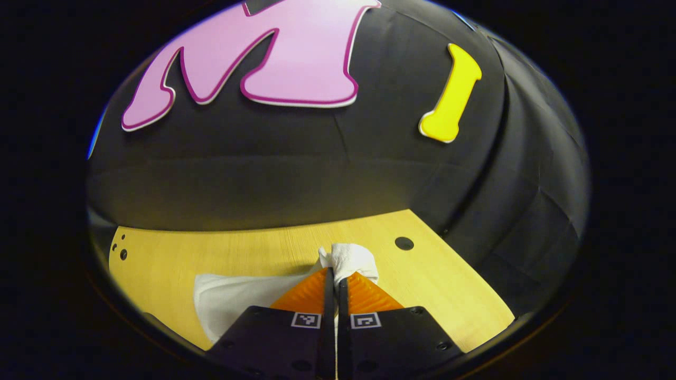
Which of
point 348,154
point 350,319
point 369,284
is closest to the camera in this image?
point 350,319

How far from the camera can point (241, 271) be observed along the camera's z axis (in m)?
0.27

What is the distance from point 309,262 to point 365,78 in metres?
0.39

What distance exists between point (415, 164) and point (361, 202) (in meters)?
0.16

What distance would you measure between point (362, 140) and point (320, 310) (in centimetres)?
25.3

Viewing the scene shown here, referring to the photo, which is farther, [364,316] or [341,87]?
[341,87]

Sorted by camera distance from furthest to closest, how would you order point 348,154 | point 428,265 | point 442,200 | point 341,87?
1. point 442,200
2. point 428,265
3. point 348,154
4. point 341,87

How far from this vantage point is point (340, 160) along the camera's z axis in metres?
0.27

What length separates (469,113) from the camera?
0.965 feet

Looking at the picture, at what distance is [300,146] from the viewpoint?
22.7 centimetres

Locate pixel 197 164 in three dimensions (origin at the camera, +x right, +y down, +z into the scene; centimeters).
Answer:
(-20.3, -4.6, 17.9)

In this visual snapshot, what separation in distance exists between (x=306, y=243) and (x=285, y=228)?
0.07 meters

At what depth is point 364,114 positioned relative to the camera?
0.22 metres

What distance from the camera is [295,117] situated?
0.19 meters

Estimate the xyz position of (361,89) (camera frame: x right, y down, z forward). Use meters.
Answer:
(0.032, -0.161, 0.189)

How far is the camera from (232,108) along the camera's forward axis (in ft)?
0.49

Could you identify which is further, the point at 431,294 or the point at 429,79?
the point at 431,294

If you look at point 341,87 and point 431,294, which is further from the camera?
point 431,294

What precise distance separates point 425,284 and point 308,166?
15.36 inches

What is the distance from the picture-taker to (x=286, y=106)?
17.6cm

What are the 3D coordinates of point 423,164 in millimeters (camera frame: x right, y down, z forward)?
(205, -77, 362)

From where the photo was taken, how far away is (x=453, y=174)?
0.46 metres

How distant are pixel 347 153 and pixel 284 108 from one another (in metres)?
0.13
